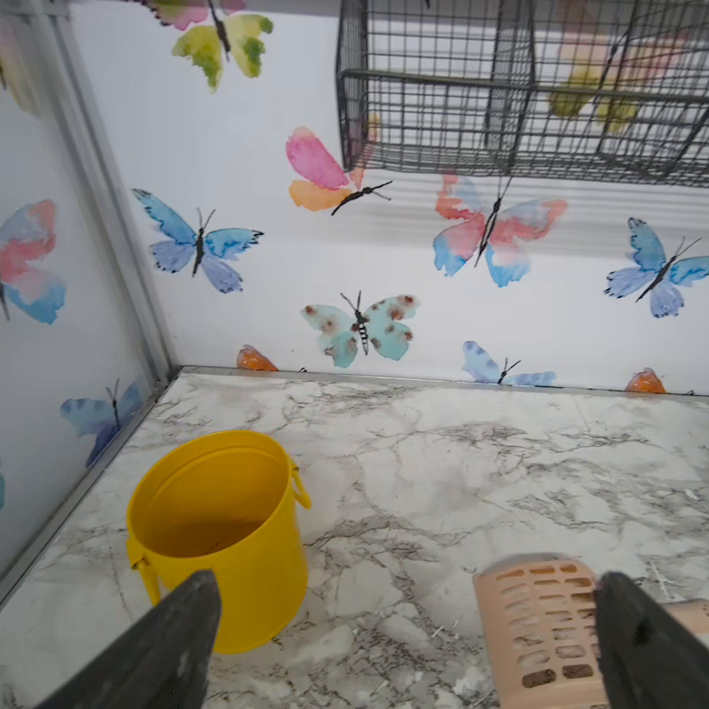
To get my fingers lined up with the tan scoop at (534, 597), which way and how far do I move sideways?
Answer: I'd say 98 millimeters right.
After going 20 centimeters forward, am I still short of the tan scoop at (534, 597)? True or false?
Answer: false
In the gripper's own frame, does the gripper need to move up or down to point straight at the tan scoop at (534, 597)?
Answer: Go down.
